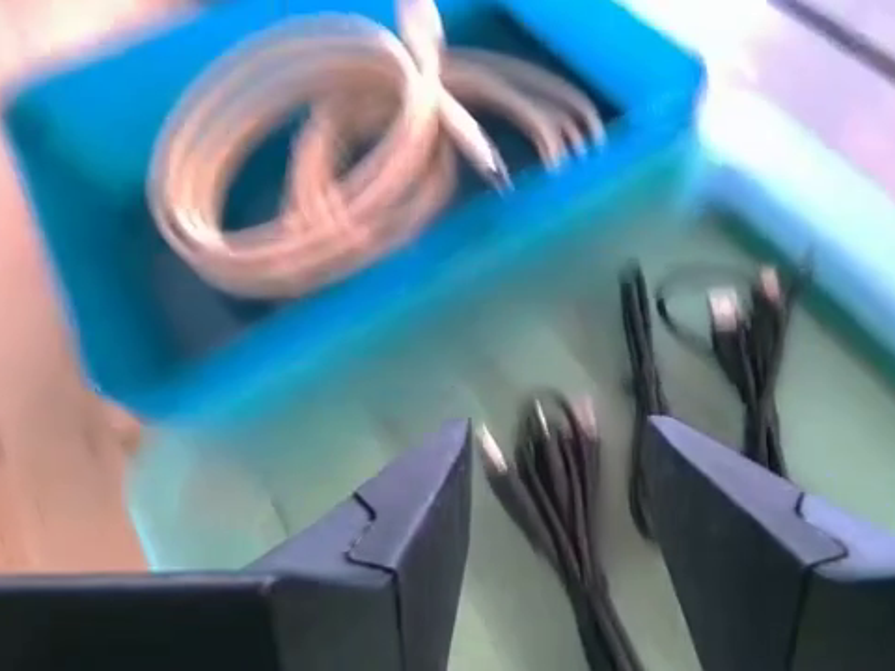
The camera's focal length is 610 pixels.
Which direction, right or left, gets the blue bin at (x=181, y=345) over to the white coil at (x=383, y=90)?
Answer: Right
The white coil at (x=383, y=90) is the goal: which vertical direction on screen gets the blue bin at (x=181, y=345) there?
Answer: Up
